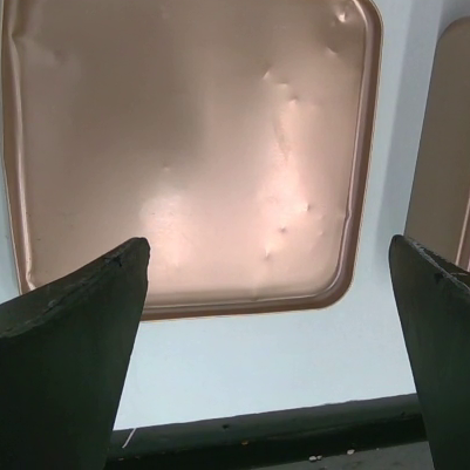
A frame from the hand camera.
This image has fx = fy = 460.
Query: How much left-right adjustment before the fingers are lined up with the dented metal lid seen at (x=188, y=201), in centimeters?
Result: 4.5 cm left.
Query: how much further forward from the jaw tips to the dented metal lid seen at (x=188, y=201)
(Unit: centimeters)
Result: 7.5 cm along the approach axis.
